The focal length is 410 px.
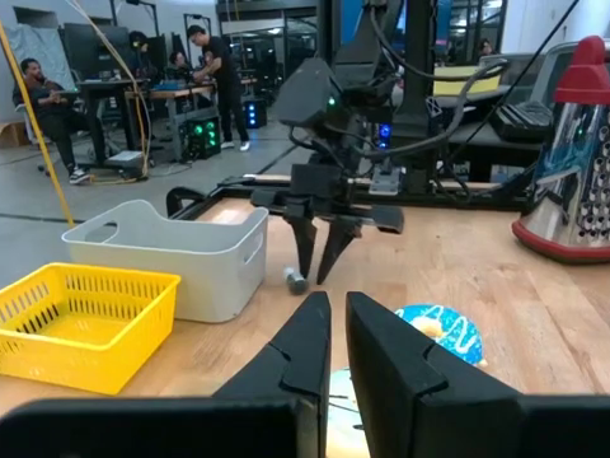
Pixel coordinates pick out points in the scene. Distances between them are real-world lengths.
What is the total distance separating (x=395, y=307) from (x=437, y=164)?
0.422 meters

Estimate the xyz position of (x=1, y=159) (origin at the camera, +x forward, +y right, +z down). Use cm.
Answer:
(473.0, -356.7, -81.5)

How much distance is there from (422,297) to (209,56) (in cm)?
413.2

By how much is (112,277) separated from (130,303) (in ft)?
0.098

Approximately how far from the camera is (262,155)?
14.690ft

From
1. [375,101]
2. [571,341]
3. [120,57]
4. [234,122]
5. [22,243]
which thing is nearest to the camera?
[571,341]

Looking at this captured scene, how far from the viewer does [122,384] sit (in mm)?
324

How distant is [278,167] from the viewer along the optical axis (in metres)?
3.967

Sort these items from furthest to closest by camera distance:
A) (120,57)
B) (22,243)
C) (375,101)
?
(120,57), (22,243), (375,101)

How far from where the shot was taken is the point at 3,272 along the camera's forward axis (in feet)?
7.372

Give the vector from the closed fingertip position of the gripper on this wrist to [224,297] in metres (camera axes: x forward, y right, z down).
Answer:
(0.286, -0.086, 0.045)

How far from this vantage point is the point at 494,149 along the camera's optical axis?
95.1 centimetres

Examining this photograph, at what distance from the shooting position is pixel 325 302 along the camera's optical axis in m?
0.099

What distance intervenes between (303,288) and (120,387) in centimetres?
21.3

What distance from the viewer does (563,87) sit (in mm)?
489

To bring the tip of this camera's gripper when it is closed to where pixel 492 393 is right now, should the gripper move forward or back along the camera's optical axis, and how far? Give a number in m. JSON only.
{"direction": "back", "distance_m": 0.052}

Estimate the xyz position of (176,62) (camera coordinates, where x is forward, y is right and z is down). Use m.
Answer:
(4.114, -1.300, -1.667)

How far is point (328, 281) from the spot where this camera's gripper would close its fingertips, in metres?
0.378

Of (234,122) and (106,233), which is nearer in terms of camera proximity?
(106,233)

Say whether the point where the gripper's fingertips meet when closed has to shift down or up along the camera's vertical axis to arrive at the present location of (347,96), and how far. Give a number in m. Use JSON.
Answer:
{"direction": "up", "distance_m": 0.168}

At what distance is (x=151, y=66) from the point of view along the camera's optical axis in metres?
3.954

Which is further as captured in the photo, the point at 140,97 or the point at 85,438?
the point at 140,97

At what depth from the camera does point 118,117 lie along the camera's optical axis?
415.2 centimetres

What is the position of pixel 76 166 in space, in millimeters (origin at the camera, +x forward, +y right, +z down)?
(3886, -2189, -603)

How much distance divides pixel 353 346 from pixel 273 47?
4.972 m

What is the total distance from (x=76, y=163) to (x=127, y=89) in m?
0.861

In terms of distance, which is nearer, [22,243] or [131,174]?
[22,243]
